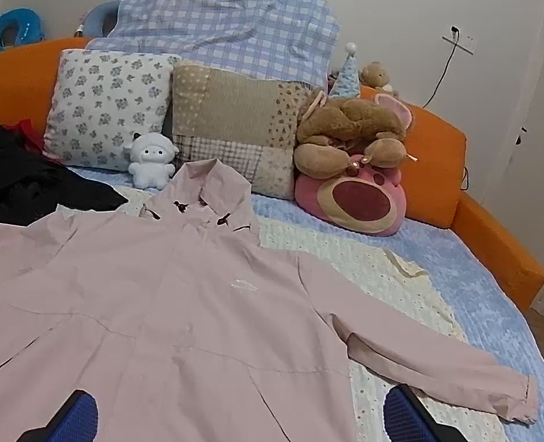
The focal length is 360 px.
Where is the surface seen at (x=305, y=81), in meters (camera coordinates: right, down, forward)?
(0.114, -0.462, 1.104)

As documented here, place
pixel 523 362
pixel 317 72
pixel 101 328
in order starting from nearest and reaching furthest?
pixel 101 328, pixel 523 362, pixel 317 72

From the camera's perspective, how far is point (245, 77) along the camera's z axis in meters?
0.97

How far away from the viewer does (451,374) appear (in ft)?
1.71

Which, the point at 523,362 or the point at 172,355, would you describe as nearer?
the point at 172,355

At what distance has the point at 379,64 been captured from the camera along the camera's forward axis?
128.6 centimetres

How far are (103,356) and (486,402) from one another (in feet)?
2.06

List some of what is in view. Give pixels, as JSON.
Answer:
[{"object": "small white chest logo", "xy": [242, 286]}]

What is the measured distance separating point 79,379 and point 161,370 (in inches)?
3.98

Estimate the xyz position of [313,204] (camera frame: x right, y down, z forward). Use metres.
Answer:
(0.124, -0.051, 1.051)

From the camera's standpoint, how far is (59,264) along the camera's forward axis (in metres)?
0.49

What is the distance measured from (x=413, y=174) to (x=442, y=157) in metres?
0.16

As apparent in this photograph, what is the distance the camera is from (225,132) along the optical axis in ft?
3.20

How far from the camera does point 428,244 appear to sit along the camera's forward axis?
1086 millimetres

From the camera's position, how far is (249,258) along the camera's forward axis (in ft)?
2.09

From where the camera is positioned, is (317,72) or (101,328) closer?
(101,328)

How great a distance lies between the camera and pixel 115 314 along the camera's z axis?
43.8 centimetres

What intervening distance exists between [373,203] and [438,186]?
0.36m
